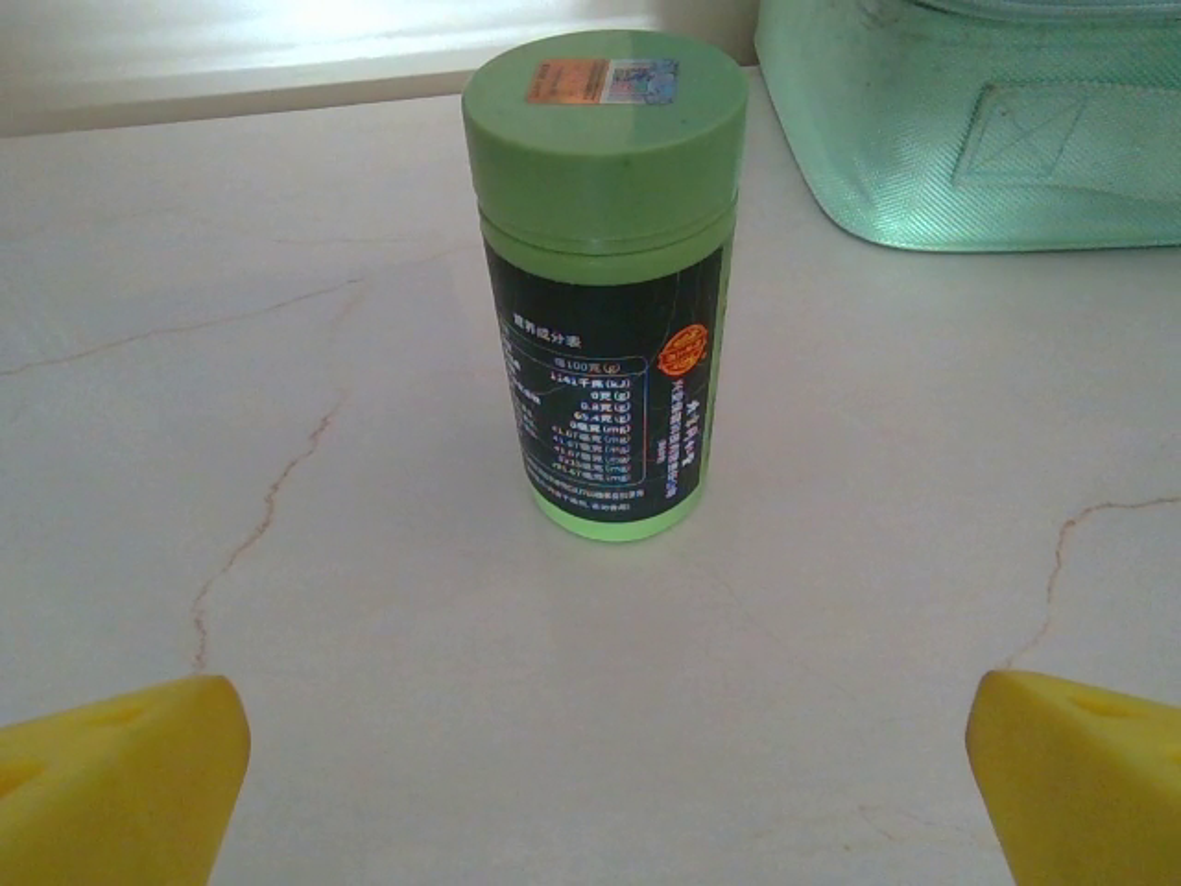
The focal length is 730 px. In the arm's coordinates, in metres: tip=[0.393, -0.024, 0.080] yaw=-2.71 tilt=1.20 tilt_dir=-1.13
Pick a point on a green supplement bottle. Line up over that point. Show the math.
Green supplement bottle: pixel (606, 275)
Going straight down, the gripper lands at: (612, 849)
Offset right in the picture: about 0.001 m
Offset up in the picture: about 0.067 m
Picture right, in the arm's axes = (cos(yaw), sin(yaw)) = (cos(-2.71), sin(-2.71)) = (-0.908, -0.418)
Picture up, in the arm's axes = (-sin(yaw), cos(yaw)) = (0.418, -0.908)
Move = offset right * picture right + offset up * picture up = 0.001 * (-0.908, -0.418) + 0.067 * (0.418, -0.908) = (0.027, -0.061) m
New position = tip + move = (0.393, -0.024) + (0.027, -0.061) = (0.420, -0.085) m
Distance to move = sqrt(0.027^2 + (-0.061)^2) = 0.067 m
Lined up already (within 0.02 m)? 0.067 >= 0.02, so no
